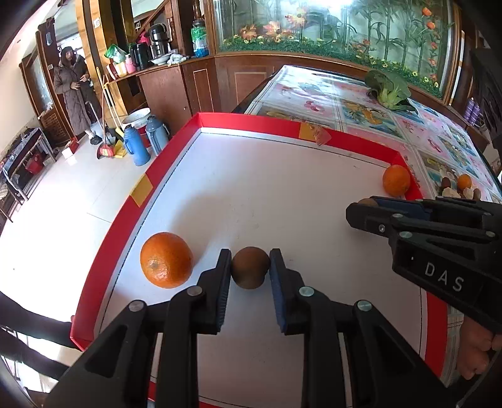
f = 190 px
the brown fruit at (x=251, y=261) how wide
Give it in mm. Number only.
21
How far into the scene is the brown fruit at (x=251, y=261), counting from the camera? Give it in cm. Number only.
10.9
